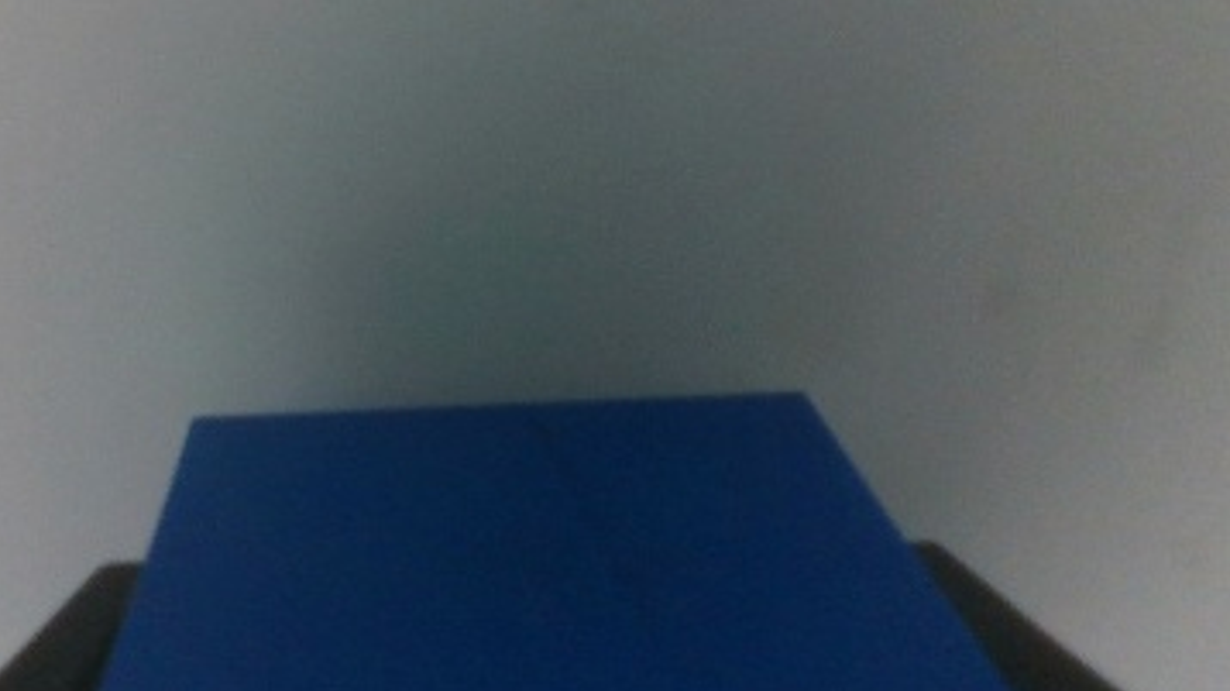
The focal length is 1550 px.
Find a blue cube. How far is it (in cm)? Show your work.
Location: (548, 654)
Endpoints: (114, 650), (973, 645)
Apparent size = √((973 − 114)² + (650 − 645)²) = 859 px
Real size ≈ 5.5 cm
Distance = focal length × real size ÷ apparent size = 1550 × 5.5 ÷ 859 = 9.9 cm
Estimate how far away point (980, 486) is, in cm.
15.2
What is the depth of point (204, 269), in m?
0.141
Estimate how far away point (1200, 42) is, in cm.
14.1
